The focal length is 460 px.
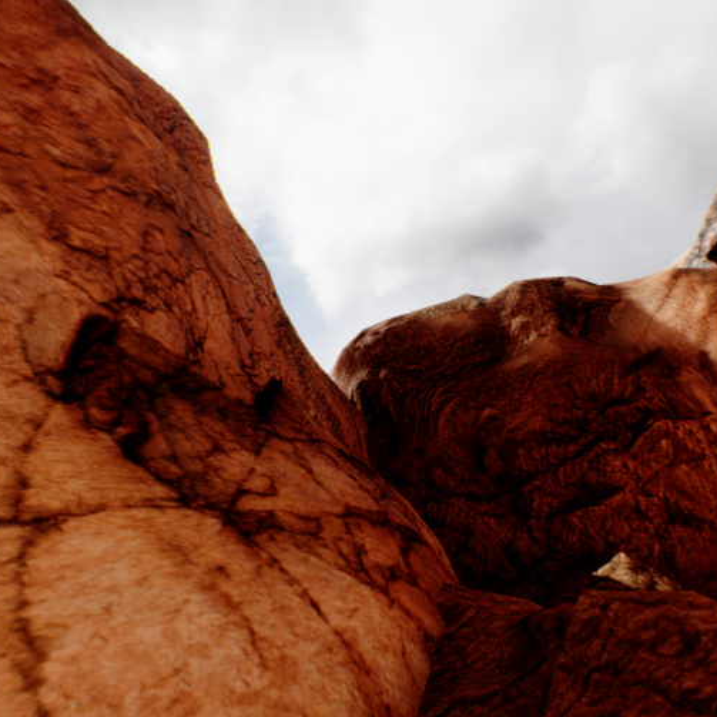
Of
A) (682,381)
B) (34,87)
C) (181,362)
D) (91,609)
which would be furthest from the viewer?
(682,381)

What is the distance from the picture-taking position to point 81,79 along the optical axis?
8.45m

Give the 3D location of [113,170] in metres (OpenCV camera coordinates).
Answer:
(-3.95, -3.04, 7.76)

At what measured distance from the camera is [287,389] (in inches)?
369

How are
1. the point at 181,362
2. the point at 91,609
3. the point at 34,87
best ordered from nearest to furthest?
1. the point at 91,609
2. the point at 181,362
3. the point at 34,87

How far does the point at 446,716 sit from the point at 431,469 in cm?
1161

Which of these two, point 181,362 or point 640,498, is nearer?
point 181,362

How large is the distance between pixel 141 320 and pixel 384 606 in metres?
4.79

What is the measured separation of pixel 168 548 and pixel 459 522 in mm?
12031

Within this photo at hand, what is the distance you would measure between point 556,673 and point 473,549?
12.5 meters

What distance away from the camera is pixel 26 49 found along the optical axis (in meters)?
7.92

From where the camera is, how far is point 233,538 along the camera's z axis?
4.31 meters

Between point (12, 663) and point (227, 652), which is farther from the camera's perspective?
point (227, 652)

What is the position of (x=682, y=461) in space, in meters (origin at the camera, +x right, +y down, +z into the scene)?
(8.88, 2.82, 11.84)

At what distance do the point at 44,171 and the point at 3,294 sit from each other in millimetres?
2608

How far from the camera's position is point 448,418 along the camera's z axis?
1525 cm

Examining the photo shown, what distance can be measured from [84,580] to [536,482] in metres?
12.5

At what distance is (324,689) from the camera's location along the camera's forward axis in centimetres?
347

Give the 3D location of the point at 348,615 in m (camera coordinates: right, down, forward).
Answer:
(-0.08, 2.35, 4.14)

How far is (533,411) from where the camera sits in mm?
14088

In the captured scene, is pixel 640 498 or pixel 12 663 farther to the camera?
pixel 640 498

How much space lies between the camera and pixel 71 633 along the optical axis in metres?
3.04

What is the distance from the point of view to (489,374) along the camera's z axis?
15.8 meters
